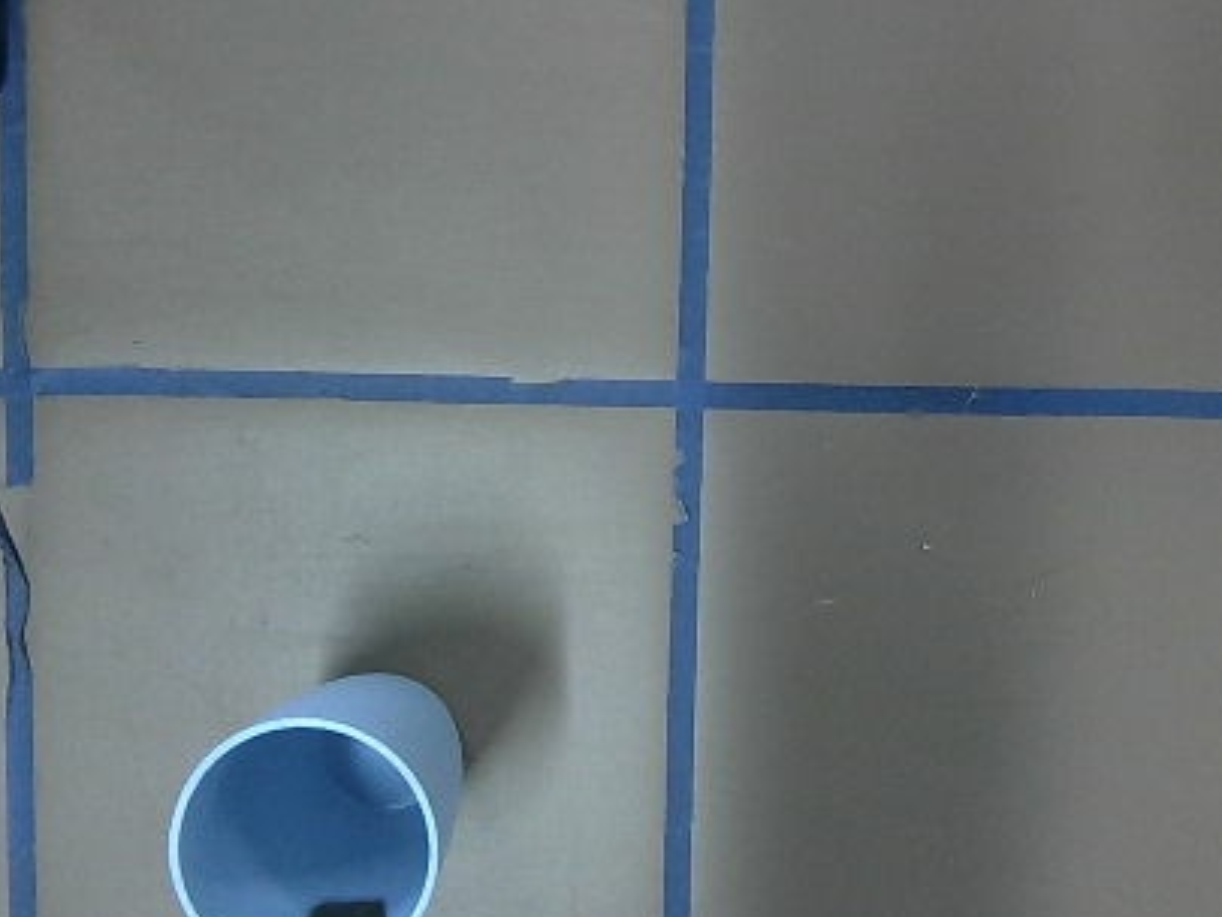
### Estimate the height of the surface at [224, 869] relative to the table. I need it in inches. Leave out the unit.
3.2

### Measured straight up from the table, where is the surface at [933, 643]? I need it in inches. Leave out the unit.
0.0

